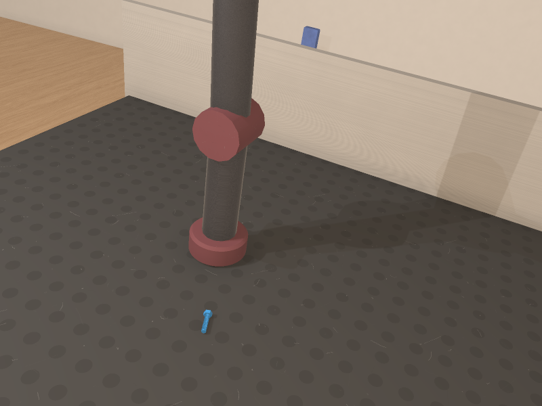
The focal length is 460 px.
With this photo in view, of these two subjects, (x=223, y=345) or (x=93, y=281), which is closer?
(x=223, y=345)

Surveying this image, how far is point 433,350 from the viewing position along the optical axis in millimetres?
580

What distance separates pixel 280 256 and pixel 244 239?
0.067m

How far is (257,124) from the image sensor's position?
0.571 meters

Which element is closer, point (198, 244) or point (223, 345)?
point (223, 345)

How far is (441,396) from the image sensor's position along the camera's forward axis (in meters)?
0.526

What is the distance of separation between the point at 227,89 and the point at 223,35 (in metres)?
0.059

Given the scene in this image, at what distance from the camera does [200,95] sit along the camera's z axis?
1018 mm

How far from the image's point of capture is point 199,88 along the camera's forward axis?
3.322 feet

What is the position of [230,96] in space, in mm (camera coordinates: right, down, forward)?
(-47, -122, 527)

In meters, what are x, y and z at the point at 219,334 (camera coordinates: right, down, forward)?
(-0.061, 0.158, 0.554)

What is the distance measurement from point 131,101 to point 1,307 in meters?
0.640

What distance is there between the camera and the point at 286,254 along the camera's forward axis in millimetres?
695

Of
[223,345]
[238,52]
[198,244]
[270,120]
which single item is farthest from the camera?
[270,120]

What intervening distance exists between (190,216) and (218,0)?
0.356 meters

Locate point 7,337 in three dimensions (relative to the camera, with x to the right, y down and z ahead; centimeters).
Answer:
(-29.0, 14.9, 50.9)

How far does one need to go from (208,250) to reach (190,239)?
0.116ft

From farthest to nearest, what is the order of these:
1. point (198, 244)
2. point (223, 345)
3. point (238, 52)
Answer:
point (198, 244)
point (223, 345)
point (238, 52)

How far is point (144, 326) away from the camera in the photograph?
1.798 ft

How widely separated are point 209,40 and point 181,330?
0.628 metres

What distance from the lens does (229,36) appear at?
0.493 m

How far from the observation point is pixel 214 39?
0.505m
